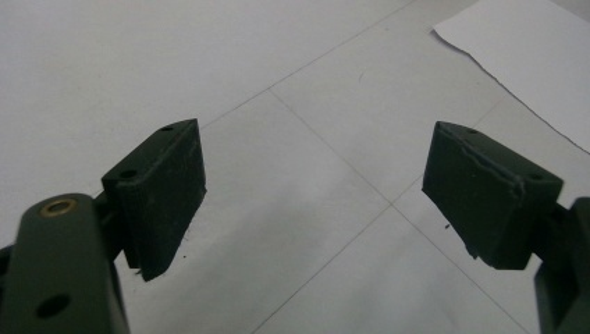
Question: Tell me the distance between the camera and point (507,226). (in centimeters)
Answer: ~7.1 cm.

Question: Depth estimate for point (550,185), please. (in centimeters)
Answer: ~6.7 cm.

Question: the depth at point (291,311) in centimeters?
Answer: ~11.7 cm.

Question: Give me the depth of point (269,99). (in centimeters)
Answer: ~16.8 cm.

Question: how far past point (404,231) is point (436,68), depth-wise
(in centimeters)
Answer: ~5.0 cm.

